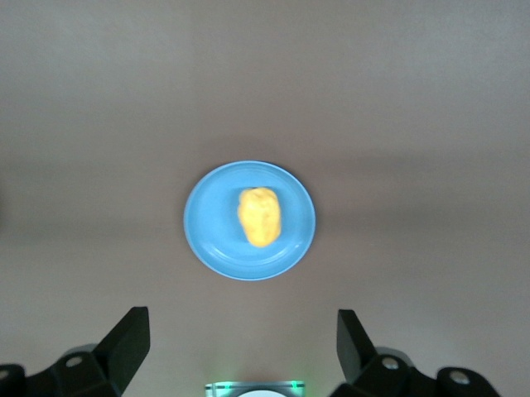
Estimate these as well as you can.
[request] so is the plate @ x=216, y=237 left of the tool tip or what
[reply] Yes
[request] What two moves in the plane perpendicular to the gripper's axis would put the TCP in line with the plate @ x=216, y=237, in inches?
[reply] Shift 2.6 in left and 1.6 in down.
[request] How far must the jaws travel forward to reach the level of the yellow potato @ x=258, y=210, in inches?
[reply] Roughly 11.2 in ahead of the tips.
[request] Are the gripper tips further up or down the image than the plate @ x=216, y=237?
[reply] In the image, the gripper tips appear further down.
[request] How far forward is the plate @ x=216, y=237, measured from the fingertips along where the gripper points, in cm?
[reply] Estimated 34.4 cm.
